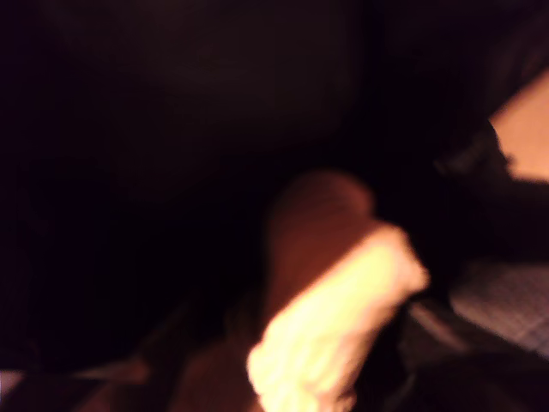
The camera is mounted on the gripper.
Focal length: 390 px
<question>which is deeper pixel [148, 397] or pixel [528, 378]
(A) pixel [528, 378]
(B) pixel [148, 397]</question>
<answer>(B)</answer>
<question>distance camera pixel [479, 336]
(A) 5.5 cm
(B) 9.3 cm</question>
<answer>(B)</answer>
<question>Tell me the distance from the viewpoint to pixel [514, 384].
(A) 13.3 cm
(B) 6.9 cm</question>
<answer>(B)</answer>
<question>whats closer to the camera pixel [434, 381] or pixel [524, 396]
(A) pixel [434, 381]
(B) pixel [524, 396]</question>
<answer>(B)</answer>
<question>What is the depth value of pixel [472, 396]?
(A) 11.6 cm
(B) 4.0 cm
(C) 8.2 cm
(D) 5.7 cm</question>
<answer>(C)</answer>
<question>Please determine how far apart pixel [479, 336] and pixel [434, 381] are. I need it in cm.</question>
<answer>1.7 cm.</answer>
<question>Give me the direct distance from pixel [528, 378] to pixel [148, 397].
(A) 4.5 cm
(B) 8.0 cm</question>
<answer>(B)</answer>
